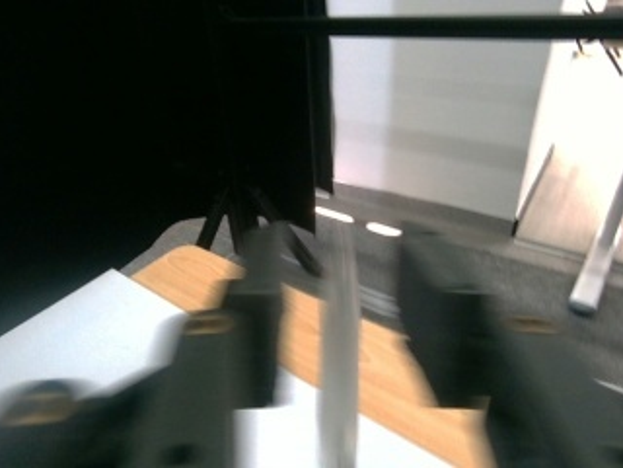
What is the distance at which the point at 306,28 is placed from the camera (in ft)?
2.899

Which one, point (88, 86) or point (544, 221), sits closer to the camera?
point (88, 86)

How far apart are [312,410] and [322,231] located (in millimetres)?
1331

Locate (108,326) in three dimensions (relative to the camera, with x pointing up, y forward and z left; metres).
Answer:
(-0.085, 0.382, 0.187)

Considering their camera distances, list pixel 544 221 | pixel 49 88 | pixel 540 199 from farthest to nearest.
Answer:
pixel 540 199 > pixel 544 221 > pixel 49 88

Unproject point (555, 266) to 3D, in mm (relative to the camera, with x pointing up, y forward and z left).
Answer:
(-102, 1356, -776)

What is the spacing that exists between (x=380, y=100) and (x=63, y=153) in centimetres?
105.4

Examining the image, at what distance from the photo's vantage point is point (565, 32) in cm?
63.3

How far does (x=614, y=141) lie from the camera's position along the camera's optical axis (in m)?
2.095

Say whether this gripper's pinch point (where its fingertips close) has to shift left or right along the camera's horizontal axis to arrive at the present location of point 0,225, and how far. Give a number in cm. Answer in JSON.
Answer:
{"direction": "left", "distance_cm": 60.2}

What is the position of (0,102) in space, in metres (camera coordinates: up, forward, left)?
(0.237, 0.743, 0.561)

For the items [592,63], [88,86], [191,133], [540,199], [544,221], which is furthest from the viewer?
[592,63]

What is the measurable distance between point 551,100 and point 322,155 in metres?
0.843

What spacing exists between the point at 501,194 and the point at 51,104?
1339 millimetres

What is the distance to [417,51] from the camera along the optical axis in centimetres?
136.5

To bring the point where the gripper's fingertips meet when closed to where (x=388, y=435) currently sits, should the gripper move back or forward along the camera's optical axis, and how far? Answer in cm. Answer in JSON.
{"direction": "forward", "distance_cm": 16.8}

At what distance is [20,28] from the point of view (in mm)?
744

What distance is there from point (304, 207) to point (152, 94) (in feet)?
1.833

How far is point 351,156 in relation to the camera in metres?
1.716

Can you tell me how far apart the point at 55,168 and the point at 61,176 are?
0.067 feet

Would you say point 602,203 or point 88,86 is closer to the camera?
point 88,86

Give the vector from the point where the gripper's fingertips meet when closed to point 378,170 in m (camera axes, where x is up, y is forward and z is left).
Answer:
(0.259, 1.571, -0.258)

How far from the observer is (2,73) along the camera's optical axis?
2.416 feet

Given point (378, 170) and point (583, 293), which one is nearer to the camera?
point (583, 293)

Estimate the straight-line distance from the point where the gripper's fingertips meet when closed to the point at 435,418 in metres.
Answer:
0.248

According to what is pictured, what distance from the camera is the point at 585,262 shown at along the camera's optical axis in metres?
1.318

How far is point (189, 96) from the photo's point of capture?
111.5 cm
